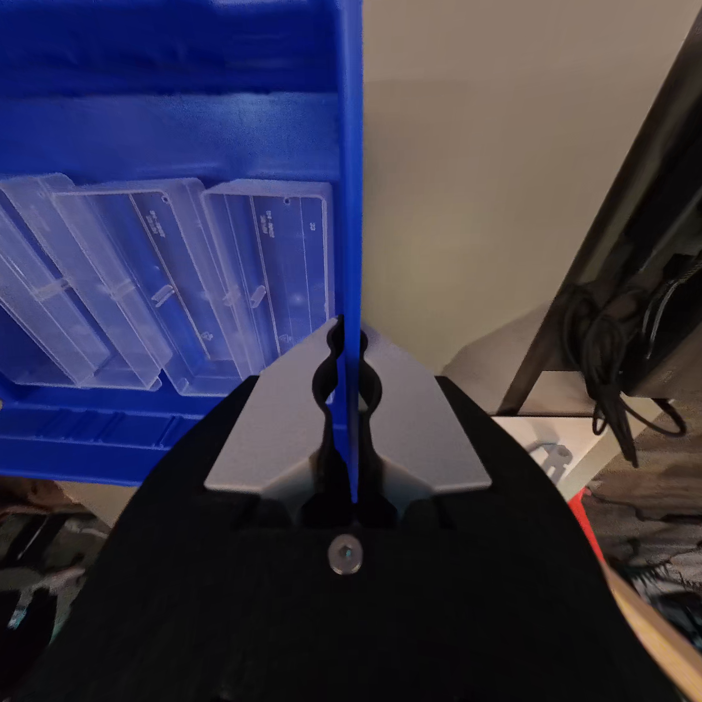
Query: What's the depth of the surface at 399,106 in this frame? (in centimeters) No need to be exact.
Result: 16 cm
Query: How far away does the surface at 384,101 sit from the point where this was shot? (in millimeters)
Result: 161 mm
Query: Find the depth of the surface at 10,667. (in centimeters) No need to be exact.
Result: 172 cm
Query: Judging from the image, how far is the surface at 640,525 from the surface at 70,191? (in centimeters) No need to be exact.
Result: 316 cm
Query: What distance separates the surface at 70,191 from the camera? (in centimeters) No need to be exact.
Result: 16 cm
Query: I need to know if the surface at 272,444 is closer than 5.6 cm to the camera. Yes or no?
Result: no
